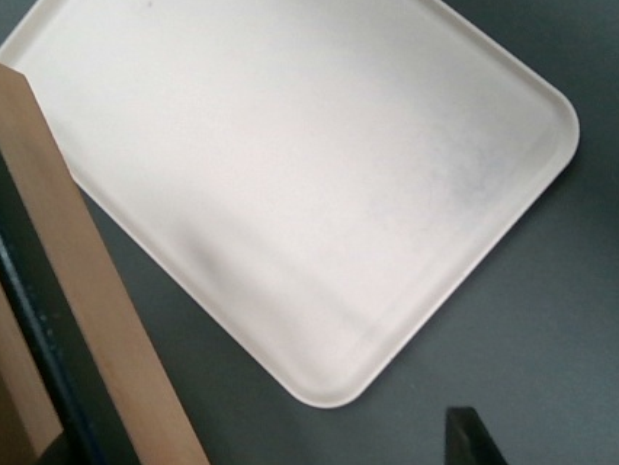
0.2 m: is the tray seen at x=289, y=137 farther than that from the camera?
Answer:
Yes
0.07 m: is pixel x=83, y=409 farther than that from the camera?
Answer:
Yes
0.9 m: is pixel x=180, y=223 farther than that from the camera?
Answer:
No
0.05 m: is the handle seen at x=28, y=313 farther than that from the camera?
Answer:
Yes
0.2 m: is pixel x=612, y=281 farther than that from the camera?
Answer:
Yes
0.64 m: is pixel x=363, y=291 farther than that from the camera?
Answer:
No
